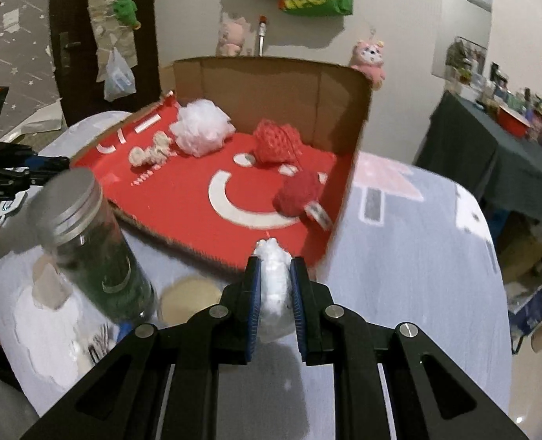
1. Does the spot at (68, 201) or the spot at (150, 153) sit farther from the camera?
the spot at (150, 153)
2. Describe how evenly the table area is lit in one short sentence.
The table area is brightly and fairly evenly lit.
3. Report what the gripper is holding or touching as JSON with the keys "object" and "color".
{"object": "small soft-looking item", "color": "white"}
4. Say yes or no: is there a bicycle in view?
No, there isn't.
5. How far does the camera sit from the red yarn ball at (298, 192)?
9.9 inches
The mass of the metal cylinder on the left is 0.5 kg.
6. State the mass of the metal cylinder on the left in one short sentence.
The metal cylinder on the left has a mass of 0.5 kg.
